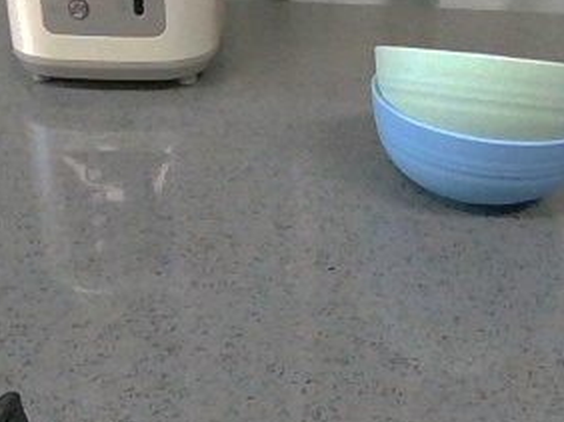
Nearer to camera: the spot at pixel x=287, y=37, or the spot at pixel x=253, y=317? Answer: The spot at pixel x=253, y=317
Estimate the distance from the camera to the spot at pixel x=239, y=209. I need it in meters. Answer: 0.444 metres
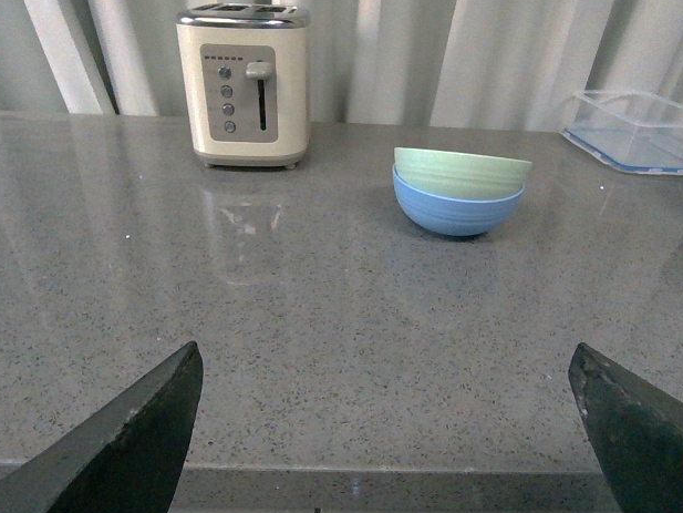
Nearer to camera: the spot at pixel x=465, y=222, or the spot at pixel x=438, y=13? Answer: The spot at pixel x=465, y=222
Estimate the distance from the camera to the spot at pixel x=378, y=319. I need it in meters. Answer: 0.338 metres
